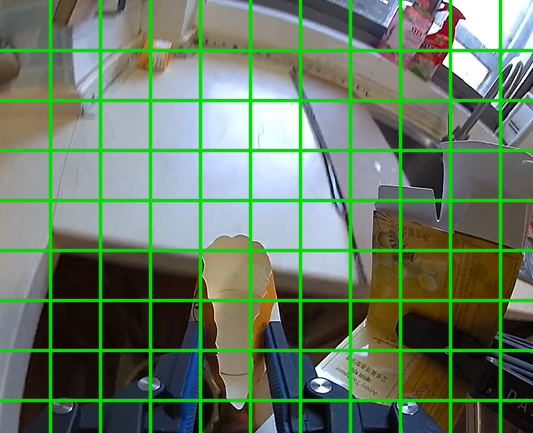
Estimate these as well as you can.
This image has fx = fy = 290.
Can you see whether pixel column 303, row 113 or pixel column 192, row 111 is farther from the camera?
Pixel column 303, row 113.

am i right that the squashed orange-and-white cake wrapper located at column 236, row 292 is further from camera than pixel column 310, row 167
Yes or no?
No.

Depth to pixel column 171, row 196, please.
Roughly 257 millimeters.

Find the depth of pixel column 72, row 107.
Roughly 285 millimeters.

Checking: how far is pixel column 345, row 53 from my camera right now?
Roughly 603 millimeters.

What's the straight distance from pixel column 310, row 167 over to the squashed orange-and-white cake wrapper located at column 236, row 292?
Roughly 274 millimeters.

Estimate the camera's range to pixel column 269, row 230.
Roughly 267 millimeters.

